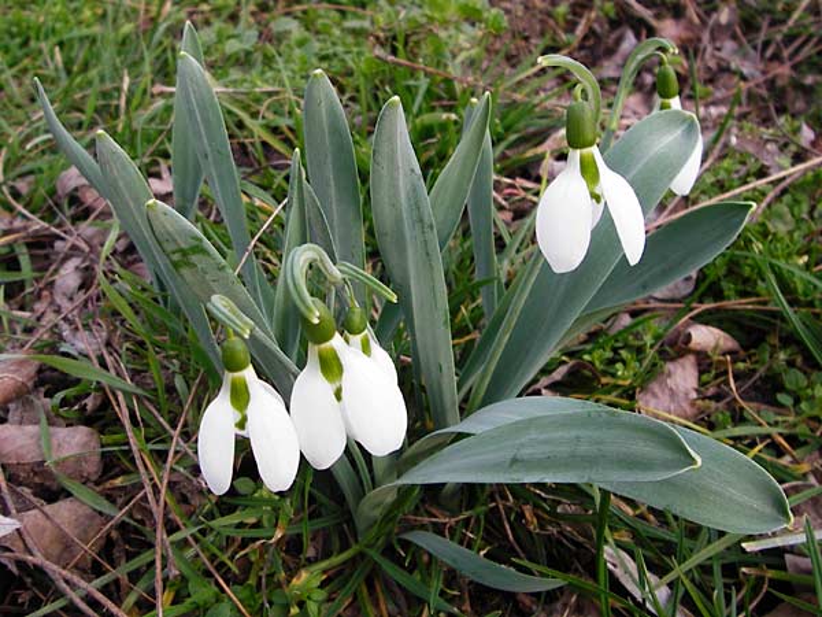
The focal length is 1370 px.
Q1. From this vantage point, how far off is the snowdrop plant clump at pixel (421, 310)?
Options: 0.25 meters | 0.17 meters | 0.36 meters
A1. 0.36 meters

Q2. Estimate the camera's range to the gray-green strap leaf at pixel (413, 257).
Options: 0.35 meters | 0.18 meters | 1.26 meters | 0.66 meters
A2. 0.35 meters

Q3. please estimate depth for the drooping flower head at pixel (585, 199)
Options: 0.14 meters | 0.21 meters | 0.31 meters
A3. 0.31 meters

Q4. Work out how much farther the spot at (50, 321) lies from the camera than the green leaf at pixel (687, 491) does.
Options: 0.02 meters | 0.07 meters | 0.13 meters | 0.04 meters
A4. 0.13 meters

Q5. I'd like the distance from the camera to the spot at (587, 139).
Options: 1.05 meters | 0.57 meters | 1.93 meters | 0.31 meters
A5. 0.31 meters

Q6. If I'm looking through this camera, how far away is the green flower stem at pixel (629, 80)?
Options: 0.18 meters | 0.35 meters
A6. 0.35 meters

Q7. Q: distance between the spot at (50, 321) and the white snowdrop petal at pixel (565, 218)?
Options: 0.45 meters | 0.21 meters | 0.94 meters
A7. 0.21 meters

